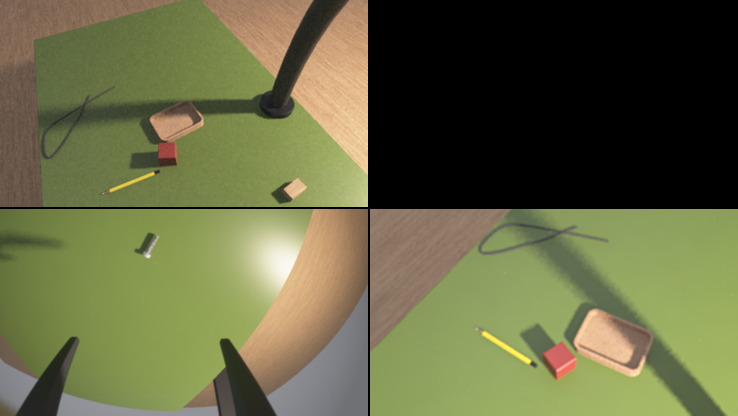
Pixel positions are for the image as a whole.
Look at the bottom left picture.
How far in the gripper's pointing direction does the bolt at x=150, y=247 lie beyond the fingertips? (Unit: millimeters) The bolt at x=150, y=247: 106 millimeters.
